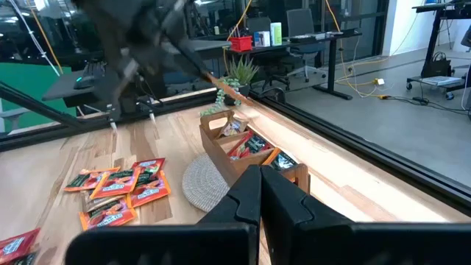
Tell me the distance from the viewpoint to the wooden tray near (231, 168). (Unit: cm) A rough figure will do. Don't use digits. Thirty-four centimetres.
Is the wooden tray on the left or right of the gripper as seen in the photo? Left.
